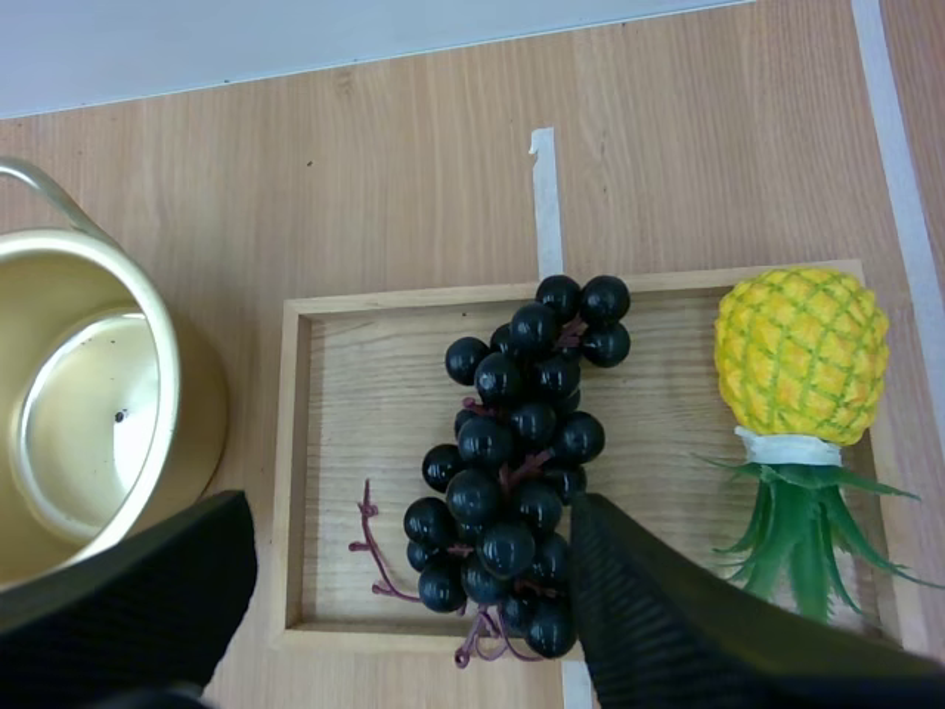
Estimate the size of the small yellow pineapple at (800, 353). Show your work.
Physical span ≈ 6.0 cm
Opposite edges: (789, 433), (812, 268)
Apparent span = √((812 − 789)² + (433 − 268)²) = 167 px
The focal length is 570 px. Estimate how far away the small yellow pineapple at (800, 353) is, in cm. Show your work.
Depth = focal length × physical span ÷ apparent span = 570 × 6.0 ÷ 167 = 20.5 cm
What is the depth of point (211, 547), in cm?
9.8
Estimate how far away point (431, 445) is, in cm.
27.0
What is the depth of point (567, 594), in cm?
22.0
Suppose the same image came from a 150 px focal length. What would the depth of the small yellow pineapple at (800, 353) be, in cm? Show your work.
Depth = focal length × physical span ÷ apparent span = 150 × 6.0 ÷ 167 = 5.4 cm
